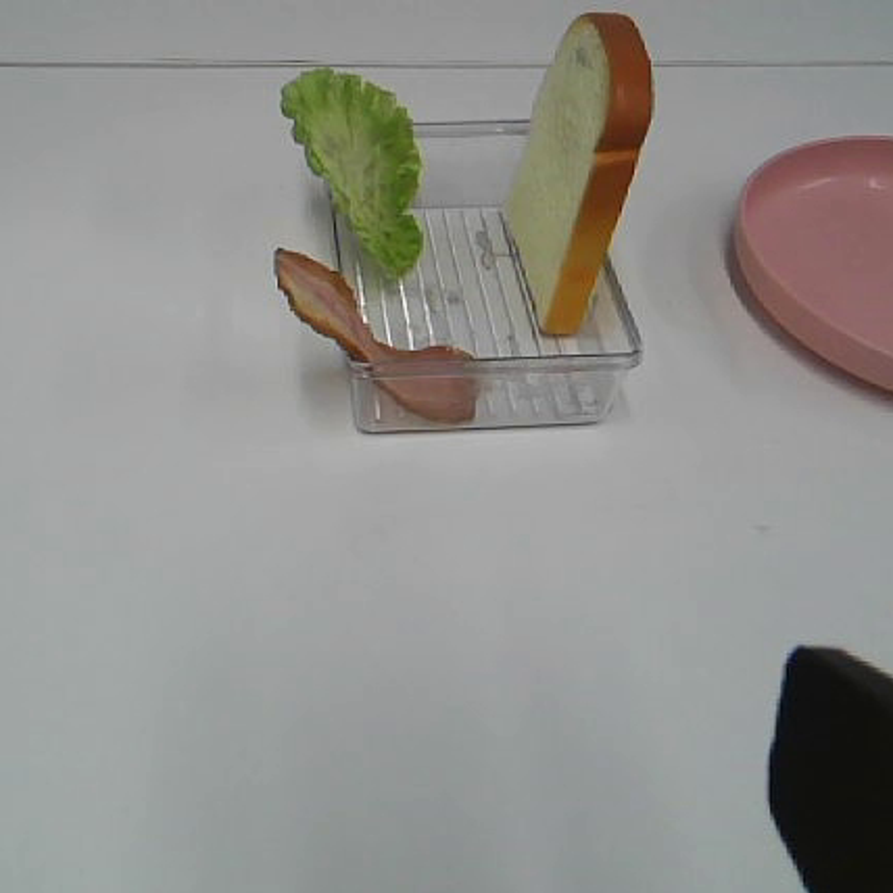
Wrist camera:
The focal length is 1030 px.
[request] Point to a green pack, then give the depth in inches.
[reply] no green pack in this image
